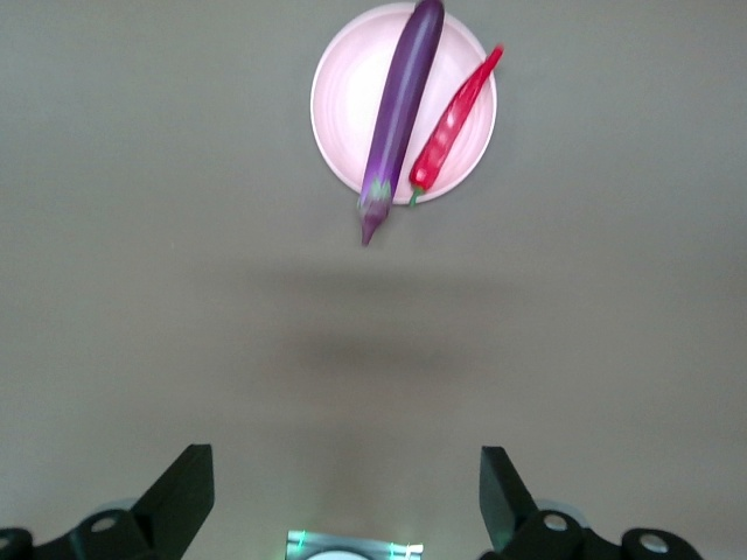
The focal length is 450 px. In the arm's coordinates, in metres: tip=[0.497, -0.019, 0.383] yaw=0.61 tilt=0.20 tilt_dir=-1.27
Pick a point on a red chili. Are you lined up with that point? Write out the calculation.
Red chili: pixel (426, 168)
Spot straight below the gripper: (388, 246)
Offset right in the image ≈ 0.044 m
Offset up in the image ≈ 0.090 m
Image right, in the arm's axes = (cos(yaw), sin(yaw)) = (cos(0.61), sin(0.61)) = (0.820, 0.573)
Image up, in the arm's axes = (-sin(yaw), cos(yaw)) = (-0.573, 0.820)
Move = offset right * image right + offset up * image up = 0.044 * (0.820, 0.573) + 0.090 * (-0.573, 0.820) = (-0.015, 0.099) m
New position = tip + move = (0.497, -0.019) + (-0.015, 0.099) = (0.482, 0.080) m
Distance to move = sqrt((-0.015)^2 + 0.099^2) = 0.100 m
Lined up (within 0.02 m)? 0.100 >= 0.02, so no
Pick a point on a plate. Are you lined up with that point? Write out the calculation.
Plate: pixel (354, 64)
Spot straight below the gripper: (388, 246)
Offset right in the image ≈ -0.035 m
Offset up in the image ≈ 0.201 m
Image right, in the arm's axes = (cos(yaw), sin(yaw)) = (cos(0.61), sin(0.61)) = (0.820, 0.573)
Image up, in the arm's axes = (-sin(yaw), cos(yaw)) = (-0.573, 0.820)
Move = offset right * image right + offset up * image up = -0.035 * (0.820, 0.573) + 0.201 * (-0.573, 0.820) = (-0.144, 0.145) m
New position = tip + move = (0.497, -0.019) + (-0.144, 0.145) = (0.353, 0.126) m
Distance to move = sqrt((-0.144)^2 + 0.145^2) = 0.204 m
Lined up (within 0.02 m)? 0.204 >= 0.02, so no
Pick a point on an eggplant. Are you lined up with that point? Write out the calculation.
Eggplant: pixel (413, 57)
Spot straight below the gripper: (388, 246)
Offset right in the image ≈ 0.030 m
Offset up in the image ≈ 0.198 m
Image right, in the arm's axes = (cos(yaw), sin(yaw)) = (cos(0.61), sin(0.61)) = (0.820, 0.573)
Image up, in the arm's axes = (-sin(yaw), cos(yaw)) = (-0.573, 0.820)
Move = offset right * image right + offset up * image up = 0.030 * (0.820, 0.573) + 0.198 * (-0.573, 0.820) = (-0.089, 0.180) m
New position = tip + move = (0.497, -0.019) + (-0.089, 0.180) = (0.408, 0.161) m
Distance to move = sqrt((-0.089)^2 + 0.180^2) = 0.201 m
Lined up (within 0.02 m)? 0.201 >= 0.02, so no
